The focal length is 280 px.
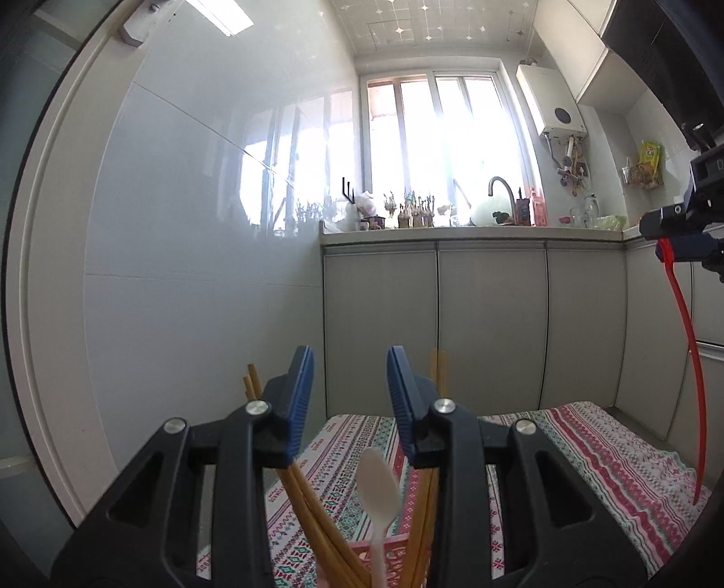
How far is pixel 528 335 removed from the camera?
0.81 m

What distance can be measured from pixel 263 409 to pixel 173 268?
397 mm

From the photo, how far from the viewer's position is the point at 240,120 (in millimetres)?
511

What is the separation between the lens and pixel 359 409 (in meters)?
0.93

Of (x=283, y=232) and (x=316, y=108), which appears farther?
(x=316, y=108)

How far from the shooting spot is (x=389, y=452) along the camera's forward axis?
38.0 cm

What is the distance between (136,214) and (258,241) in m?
0.33

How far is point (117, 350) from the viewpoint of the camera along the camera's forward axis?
265 mm

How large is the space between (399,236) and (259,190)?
19.30 inches

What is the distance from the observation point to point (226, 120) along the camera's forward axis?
466 millimetres

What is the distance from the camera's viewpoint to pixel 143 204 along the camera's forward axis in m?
0.31

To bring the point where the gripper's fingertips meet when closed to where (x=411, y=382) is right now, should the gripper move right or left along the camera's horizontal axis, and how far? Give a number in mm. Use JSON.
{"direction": "right", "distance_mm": 22}

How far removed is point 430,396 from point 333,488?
0.31 m

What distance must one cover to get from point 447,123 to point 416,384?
1.93m

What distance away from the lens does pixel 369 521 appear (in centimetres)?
22.7

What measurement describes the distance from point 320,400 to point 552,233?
1.02 metres

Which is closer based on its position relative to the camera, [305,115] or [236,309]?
[236,309]

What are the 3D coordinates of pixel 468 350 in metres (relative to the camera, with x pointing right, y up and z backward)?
(0.400, -0.212, -0.859)

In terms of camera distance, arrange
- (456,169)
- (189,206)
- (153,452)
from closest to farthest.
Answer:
1. (153,452)
2. (189,206)
3. (456,169)

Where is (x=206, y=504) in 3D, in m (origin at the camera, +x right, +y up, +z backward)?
(-0.271, -0.412, -0.357)

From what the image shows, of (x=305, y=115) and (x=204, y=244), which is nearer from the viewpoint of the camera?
(x=204, y=244)

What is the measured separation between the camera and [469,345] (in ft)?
2.82

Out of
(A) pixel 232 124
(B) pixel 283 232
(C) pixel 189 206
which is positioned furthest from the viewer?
(B) pixel 283 232

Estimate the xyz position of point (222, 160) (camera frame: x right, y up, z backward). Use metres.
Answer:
(-0.252, 0.253, -0.475)

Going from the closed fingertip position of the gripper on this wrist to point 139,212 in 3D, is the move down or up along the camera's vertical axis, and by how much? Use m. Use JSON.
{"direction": "up", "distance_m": 0.140}

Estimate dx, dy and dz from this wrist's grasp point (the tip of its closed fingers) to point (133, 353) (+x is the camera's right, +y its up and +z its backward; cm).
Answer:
(-29.5, -5.6, -15.9)

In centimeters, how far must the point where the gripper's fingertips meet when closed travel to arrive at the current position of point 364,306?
81.1
